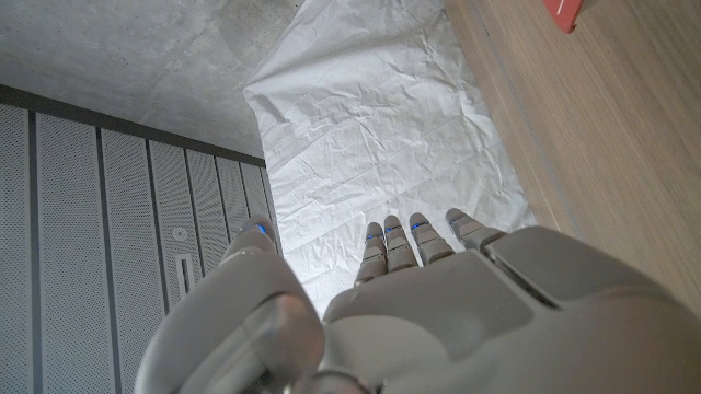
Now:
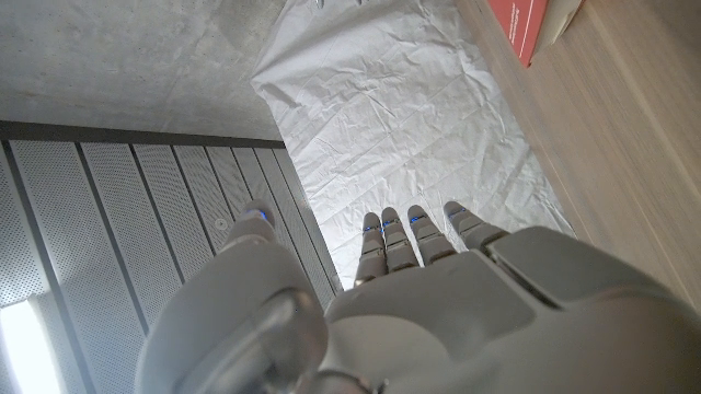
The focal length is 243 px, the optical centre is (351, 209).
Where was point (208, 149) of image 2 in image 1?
[188, 153]
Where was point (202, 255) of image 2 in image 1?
[145, 265]
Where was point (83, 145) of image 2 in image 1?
[39, 116]
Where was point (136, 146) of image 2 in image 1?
[104, 131]
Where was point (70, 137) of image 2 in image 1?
[26, 104]
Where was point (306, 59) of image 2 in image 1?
[302, 77]
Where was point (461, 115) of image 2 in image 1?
[456, 158]
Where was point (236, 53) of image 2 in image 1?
[234, 60]
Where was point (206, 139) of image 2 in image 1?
[189, 142]
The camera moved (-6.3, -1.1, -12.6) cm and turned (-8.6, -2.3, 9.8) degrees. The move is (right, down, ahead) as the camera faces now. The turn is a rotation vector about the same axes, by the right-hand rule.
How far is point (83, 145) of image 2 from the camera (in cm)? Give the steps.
In image 1: (39, 116)
Lens distortion: small, but non-square pixels can throw off triangulation
Depth by eye ≈ 118.2 cm
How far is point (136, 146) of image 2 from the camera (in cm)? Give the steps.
In image 1: (104, 131)
Lens distortion: small, but non-square pixels can throw off triangulation
Depth by eye ≈ 136.1 cm
